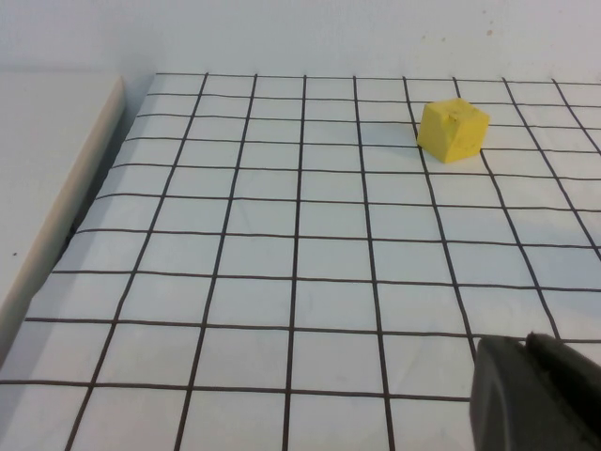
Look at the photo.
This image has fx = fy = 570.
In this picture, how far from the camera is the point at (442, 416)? Estimated at 0.330 meters.
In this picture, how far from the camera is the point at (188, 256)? Estimated at 0.416 meters.
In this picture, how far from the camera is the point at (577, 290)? Estimated at 0.411 meters.
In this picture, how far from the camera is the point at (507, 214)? Estimated at 0.471 meters.
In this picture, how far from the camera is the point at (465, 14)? Estimated at 0.604 meters.
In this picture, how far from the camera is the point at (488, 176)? Estimated at 0.511 meters.
